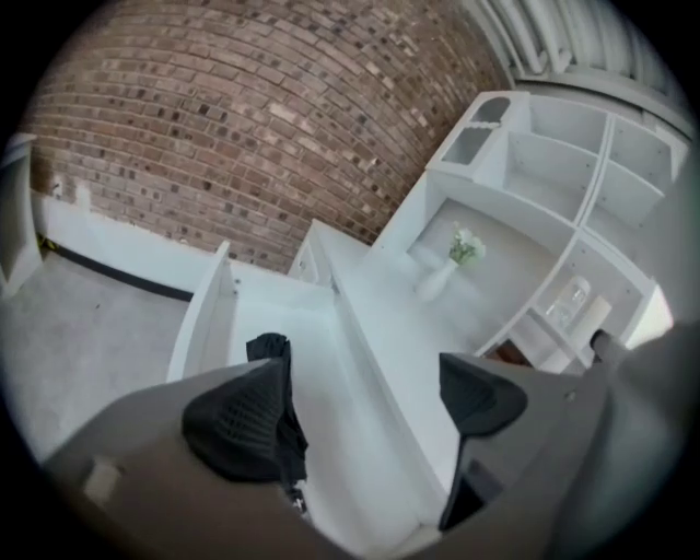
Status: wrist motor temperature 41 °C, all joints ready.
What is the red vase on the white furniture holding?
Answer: The vase is white, not red, and it holds white flowers with some green leaves.
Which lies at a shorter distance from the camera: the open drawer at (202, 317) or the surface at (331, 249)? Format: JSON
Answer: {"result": "open drawer at (202, 317)"}
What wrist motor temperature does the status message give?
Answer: The status message gives a wrist motor temperature of 41 °C.
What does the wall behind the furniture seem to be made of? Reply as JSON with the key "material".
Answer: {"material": "brick"}
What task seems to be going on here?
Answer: The gripper seems to be putting a dark folded item into an open drawer or taking it out.
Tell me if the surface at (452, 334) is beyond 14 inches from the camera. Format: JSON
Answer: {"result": true}
